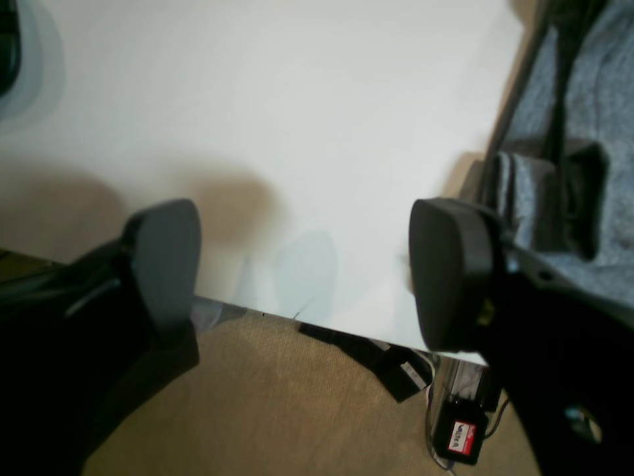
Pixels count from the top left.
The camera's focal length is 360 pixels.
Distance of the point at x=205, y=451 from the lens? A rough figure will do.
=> 99 cm
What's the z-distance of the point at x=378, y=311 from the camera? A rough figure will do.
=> 18 cm
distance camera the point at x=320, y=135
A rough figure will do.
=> 17 cm
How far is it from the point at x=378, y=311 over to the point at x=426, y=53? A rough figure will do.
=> 12 cm
